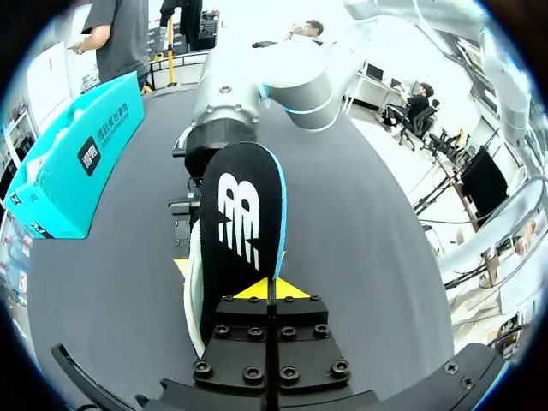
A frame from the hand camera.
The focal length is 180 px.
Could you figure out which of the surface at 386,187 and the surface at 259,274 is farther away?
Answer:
The surface at 386,187, I'd say.
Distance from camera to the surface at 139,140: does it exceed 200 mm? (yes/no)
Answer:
yes
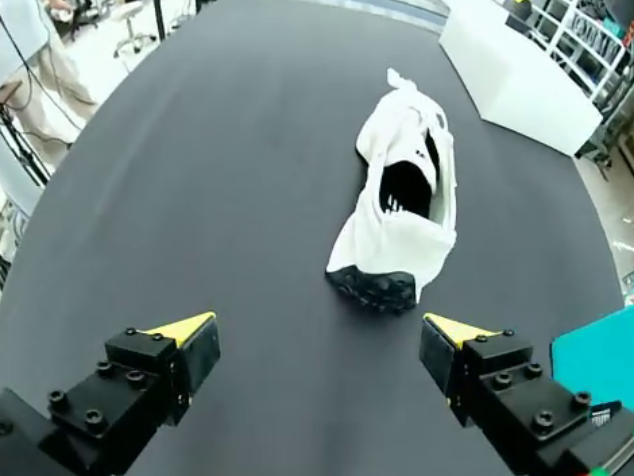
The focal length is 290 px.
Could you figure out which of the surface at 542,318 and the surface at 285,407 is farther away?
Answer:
The surface at 542,318, I'd say.
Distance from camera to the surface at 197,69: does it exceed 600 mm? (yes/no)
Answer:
no
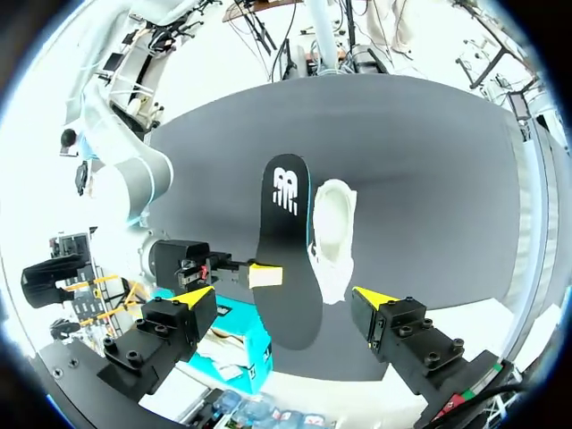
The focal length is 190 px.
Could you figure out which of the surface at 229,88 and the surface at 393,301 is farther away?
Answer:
The surface at 229,88, I'd say.
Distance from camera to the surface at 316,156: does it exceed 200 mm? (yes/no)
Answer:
yes
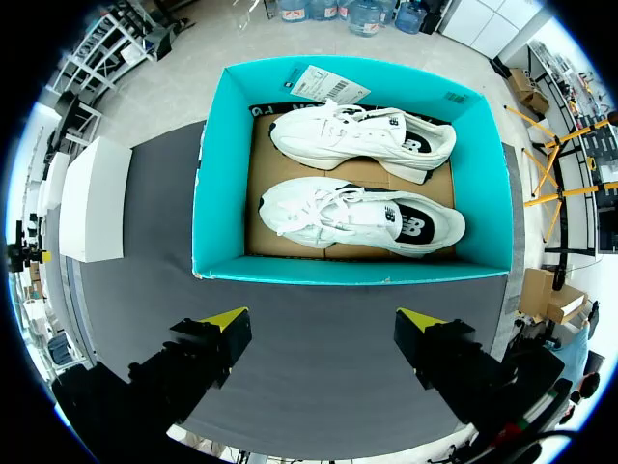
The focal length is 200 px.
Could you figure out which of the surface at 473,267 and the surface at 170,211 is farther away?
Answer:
The surface at 170,211, I'd say.
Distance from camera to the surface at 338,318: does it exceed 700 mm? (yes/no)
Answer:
no
